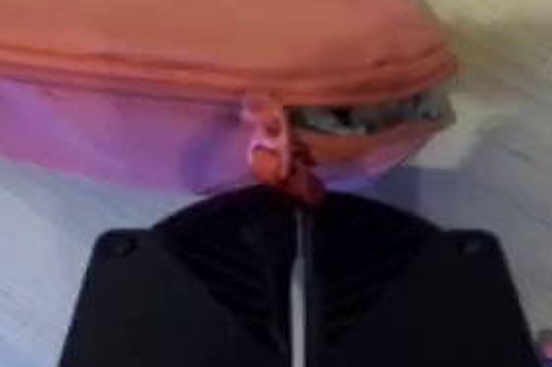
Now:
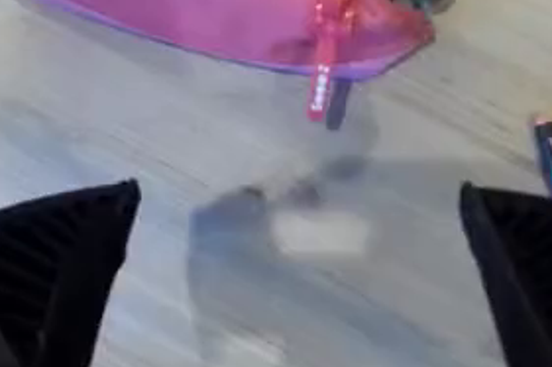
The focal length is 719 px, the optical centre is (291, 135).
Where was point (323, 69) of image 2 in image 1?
moved
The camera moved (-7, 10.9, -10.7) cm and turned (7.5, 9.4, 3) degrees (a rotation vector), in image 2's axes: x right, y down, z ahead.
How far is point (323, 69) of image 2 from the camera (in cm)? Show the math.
In image 1: it moved, so can't triangulate
Estimated depth: about 29.9 cm
